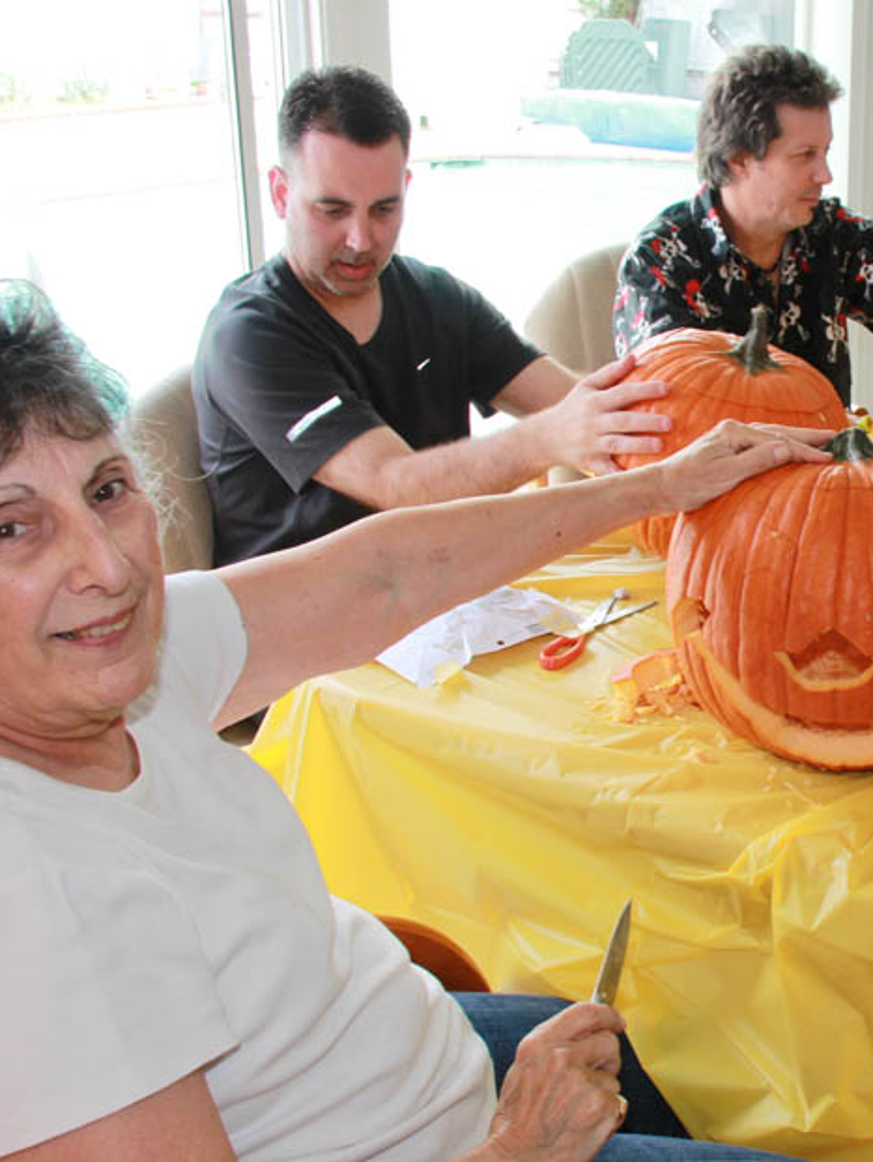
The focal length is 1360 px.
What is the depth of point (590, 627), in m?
1.55
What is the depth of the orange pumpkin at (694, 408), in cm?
160.7
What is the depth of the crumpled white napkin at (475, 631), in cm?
157.1
